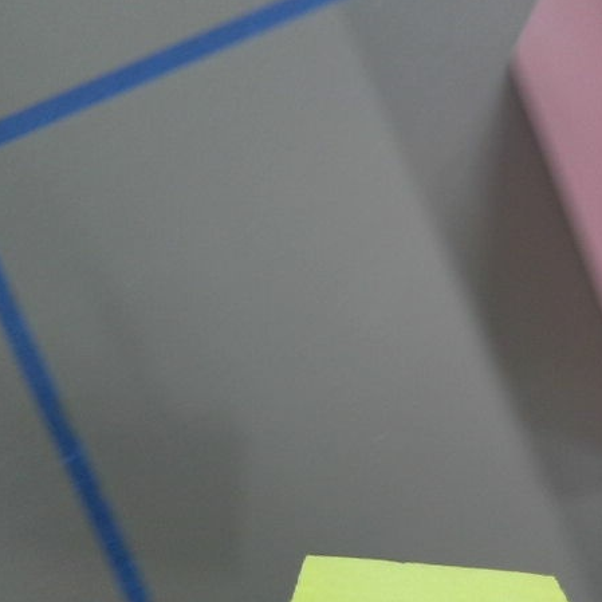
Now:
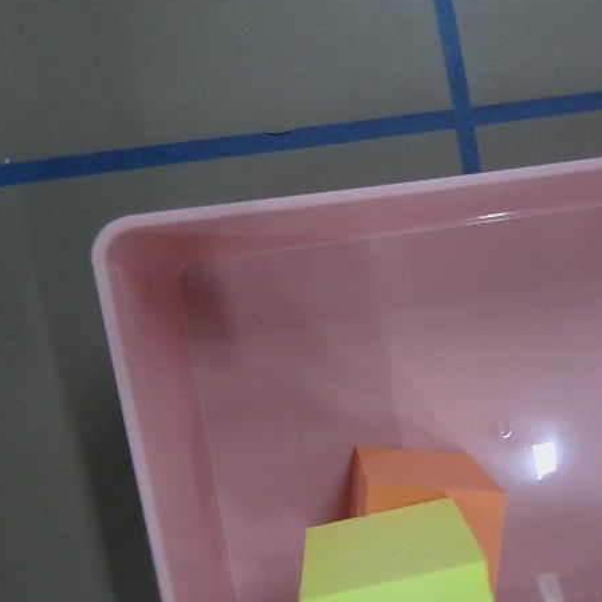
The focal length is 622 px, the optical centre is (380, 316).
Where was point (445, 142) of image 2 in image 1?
out of view
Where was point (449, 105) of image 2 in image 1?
out of view
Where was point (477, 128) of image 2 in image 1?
out of view
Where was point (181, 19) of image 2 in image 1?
out of view
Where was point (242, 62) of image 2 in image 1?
out of view
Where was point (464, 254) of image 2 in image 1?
out of view
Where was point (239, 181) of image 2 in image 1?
out of view
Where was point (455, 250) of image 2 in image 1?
out of view
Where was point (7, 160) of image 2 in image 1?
out of view
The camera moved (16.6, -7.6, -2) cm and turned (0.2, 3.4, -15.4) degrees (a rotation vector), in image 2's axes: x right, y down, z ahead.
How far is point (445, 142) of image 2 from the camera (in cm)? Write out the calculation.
In image 1: out of view, so can't triangulate
Estimated depth ≈ 33.0 cm
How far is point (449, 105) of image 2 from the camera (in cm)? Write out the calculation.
In image 1: out of view, so can't triangulate
Estimated depth ≈ 32.9 cm
